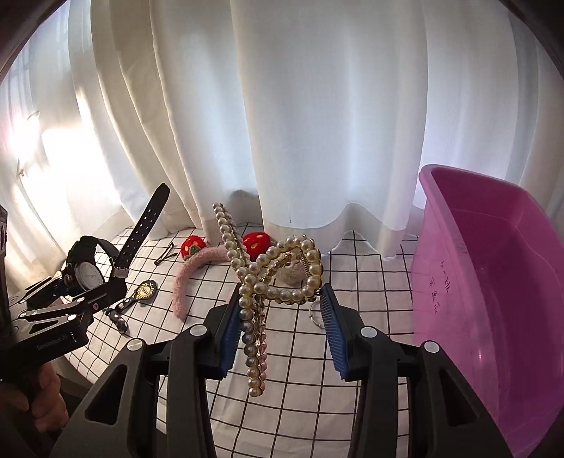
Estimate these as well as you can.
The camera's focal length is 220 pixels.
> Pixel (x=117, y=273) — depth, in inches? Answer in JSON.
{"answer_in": 5.4}
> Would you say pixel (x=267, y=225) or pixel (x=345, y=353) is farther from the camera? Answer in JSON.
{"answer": "pixel (x=267, y=225)"}
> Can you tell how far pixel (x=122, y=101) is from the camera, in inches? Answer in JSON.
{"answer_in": 10.1}
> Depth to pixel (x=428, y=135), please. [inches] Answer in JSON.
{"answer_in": 10.2}
